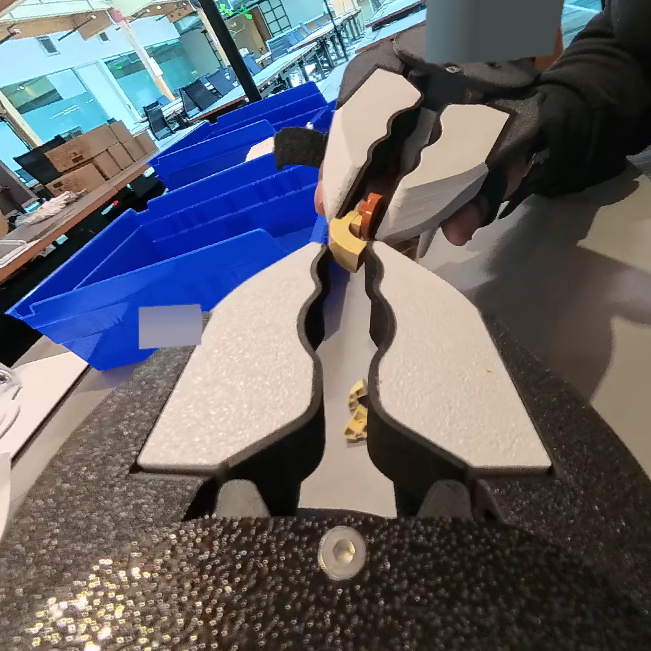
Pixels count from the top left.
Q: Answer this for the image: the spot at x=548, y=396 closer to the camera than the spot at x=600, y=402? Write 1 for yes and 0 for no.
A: 1
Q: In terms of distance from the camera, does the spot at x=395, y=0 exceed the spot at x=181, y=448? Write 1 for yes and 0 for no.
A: 1
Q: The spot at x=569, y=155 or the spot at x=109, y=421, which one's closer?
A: the spot at x=109, y=421
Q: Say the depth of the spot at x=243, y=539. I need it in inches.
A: 2.1 in
